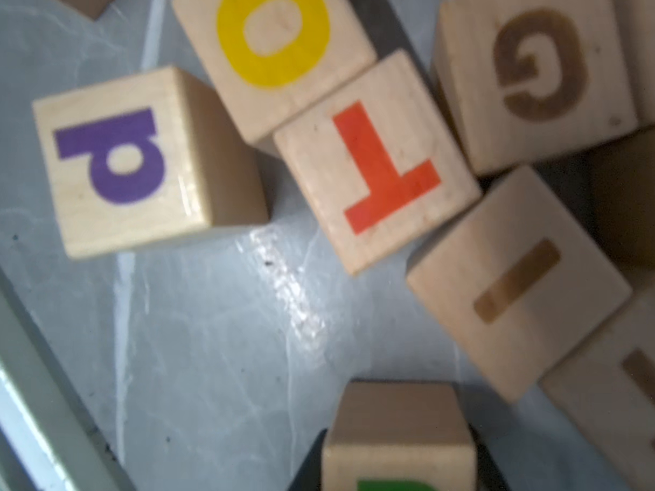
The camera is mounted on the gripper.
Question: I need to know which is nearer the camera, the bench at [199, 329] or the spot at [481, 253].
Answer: The spot at [481, 253].

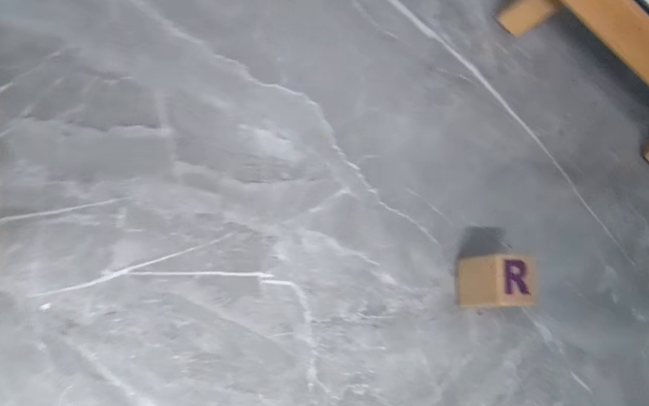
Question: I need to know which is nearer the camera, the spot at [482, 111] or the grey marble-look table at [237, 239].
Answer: The grey marble-look table at [237, 239].

